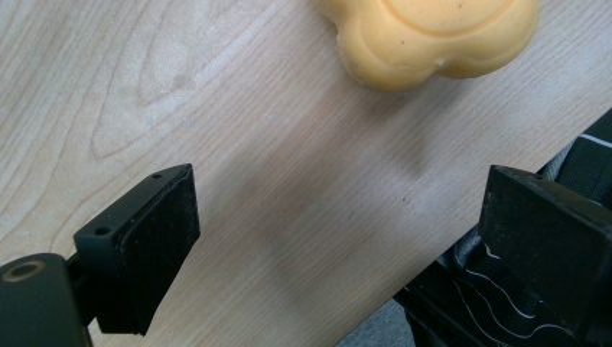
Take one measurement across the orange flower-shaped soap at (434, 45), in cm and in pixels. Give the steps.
True size ≈ 4.8 cm
Edges: (339, 45), (526, 45)
Apparent size = 526 − 339 = 187 px
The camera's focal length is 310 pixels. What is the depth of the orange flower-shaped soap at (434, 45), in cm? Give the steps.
Distance from the camera = focal length × true size ÷ apparent size = 310 × 4.8 ÷ 187 = 8.0 cm
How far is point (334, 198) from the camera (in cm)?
12.2
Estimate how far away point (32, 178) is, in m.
0.119
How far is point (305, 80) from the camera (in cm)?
11.1
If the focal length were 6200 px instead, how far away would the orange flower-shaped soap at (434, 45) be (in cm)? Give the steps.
Distance from the camera = focal length × true size ÷ apparent size = 6200 × 4.8 ÷ 187 = 159.1 cm
